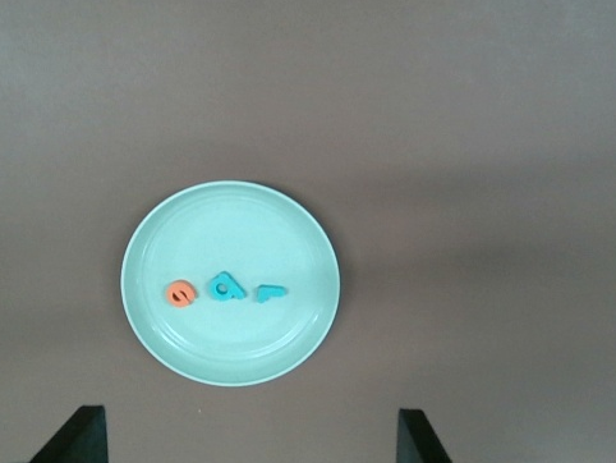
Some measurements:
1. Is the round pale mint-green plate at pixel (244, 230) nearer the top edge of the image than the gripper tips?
yes
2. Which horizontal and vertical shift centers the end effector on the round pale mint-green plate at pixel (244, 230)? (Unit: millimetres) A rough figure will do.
left 28 mm, up 34 mm
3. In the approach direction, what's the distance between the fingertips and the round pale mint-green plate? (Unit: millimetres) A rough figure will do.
approx. 300 mm
